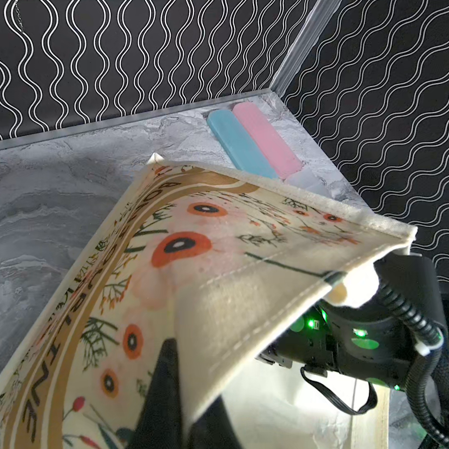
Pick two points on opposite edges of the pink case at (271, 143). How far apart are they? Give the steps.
Physical size ≈ 21.2 cm
Edge pixels: (242, 103), (293, 174)
Size in the image = √((293 - 242)² + (174 - 103)²) = 87 px
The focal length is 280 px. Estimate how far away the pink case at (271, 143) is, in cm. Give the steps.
Depth = focal length × physical size / size in the image = 280 × 21.2 / 87 = 68.2 cm
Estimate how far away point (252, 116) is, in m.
0.697
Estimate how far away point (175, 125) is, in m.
0.631
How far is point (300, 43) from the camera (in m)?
0.731
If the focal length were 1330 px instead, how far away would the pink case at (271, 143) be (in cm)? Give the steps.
Depth = focal length × physical size / size in the image = 1330 × 21.2 / 87 = 324.1 cm
